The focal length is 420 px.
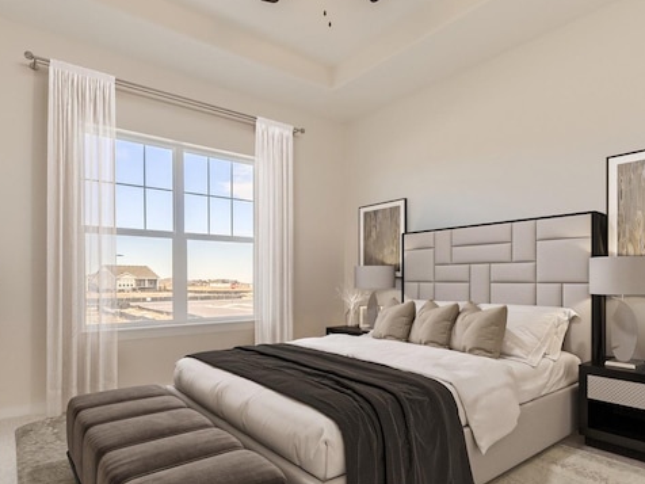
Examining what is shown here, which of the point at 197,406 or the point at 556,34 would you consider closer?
the point at 197,406

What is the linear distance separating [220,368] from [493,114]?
3.34 meters

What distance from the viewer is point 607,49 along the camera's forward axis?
11.1 ft

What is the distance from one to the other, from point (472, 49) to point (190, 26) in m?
2.49

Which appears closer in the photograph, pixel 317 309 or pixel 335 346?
pixel 335 346

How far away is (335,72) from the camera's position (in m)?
4.72

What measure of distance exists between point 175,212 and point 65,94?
1.36m

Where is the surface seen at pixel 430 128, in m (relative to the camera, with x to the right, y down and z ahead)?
(1.14, -1.20, 4.64)

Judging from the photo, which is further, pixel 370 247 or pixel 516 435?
pixel 370 247

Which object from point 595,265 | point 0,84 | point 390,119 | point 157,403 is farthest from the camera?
point 390,119

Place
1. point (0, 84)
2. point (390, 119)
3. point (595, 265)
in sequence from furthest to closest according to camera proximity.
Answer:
point (390, 119) > point (0, 84) > point (595, 265)

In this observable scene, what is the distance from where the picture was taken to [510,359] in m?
2.79

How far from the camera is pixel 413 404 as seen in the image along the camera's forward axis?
192cm

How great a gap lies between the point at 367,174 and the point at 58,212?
3.41m

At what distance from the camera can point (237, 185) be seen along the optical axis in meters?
4.80

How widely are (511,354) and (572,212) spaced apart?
4.43ft

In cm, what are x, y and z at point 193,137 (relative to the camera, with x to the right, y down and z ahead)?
(-134, -106, 436)

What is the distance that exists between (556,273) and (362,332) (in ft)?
6.10

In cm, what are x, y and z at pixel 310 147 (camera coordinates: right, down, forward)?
(-15, -117, 536)

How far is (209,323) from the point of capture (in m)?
4.37

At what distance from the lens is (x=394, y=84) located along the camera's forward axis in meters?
4.64

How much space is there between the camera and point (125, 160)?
13.3 feet

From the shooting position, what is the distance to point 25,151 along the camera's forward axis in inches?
134
